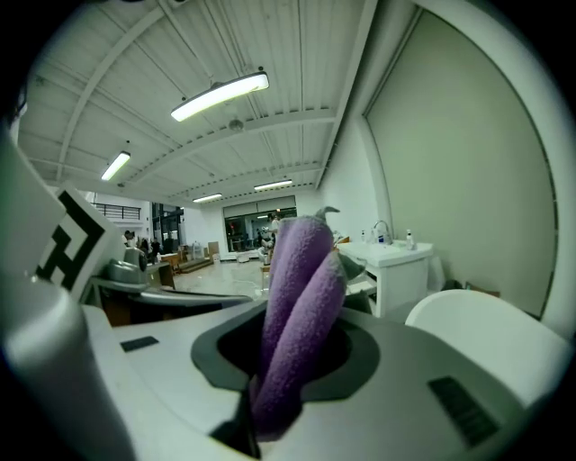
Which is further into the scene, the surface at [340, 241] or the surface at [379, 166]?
The surface at [340, 241].
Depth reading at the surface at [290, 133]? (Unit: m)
About 2.25 meters.
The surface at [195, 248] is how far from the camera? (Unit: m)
About 4.86 meters.
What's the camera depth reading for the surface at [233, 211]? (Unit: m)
About 4.81 meters.
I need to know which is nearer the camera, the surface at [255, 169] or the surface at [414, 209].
The surface at [414, 209].
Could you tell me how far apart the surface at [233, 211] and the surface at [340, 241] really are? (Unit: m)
About 3.91 meters.
